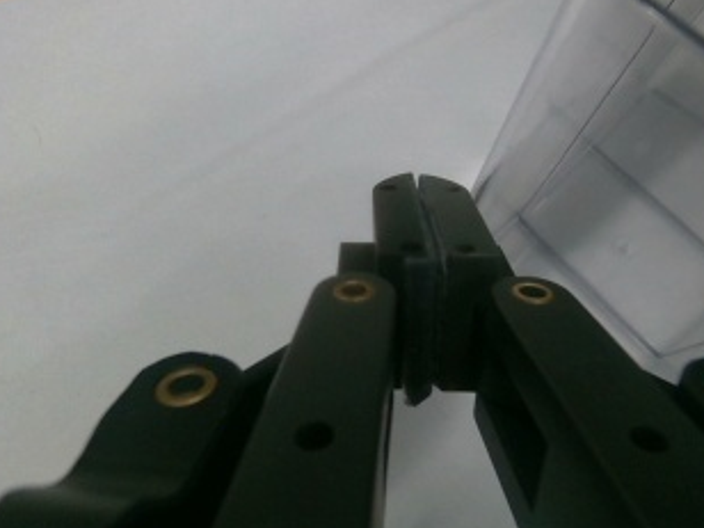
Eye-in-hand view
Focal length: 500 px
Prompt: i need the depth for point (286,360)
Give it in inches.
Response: 2.6in

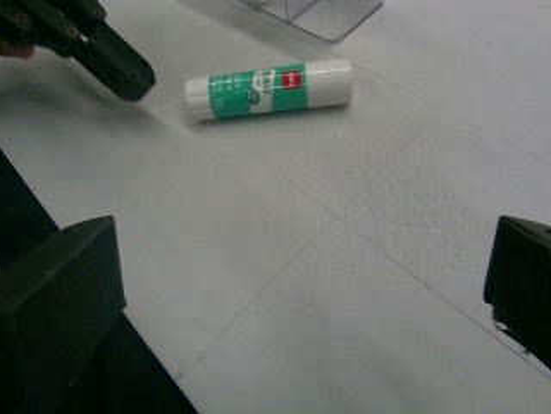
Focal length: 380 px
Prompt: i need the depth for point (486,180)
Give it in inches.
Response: 7.5in

